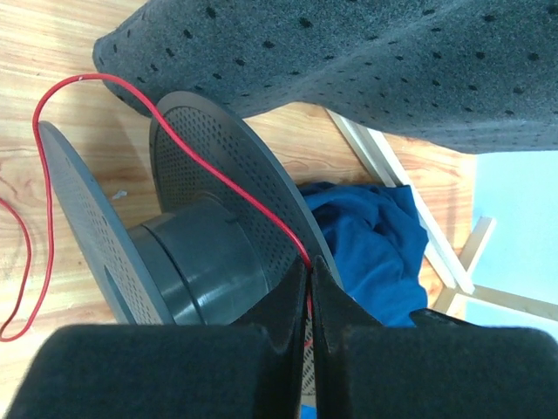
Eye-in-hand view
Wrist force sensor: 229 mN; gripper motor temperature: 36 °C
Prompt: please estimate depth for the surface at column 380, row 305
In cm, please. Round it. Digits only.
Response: 39

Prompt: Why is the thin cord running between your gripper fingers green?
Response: It isn't green; it's red.

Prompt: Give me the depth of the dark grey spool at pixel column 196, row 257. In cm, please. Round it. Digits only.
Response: 18

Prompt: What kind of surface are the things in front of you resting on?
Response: They are resting on a light brown surface with a wood grain look.

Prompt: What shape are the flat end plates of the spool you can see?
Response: Round

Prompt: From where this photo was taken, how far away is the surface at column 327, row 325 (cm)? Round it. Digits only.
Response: 8

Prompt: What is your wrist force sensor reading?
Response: 229 mN

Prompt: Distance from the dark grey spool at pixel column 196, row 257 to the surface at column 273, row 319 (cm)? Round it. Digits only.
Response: 10

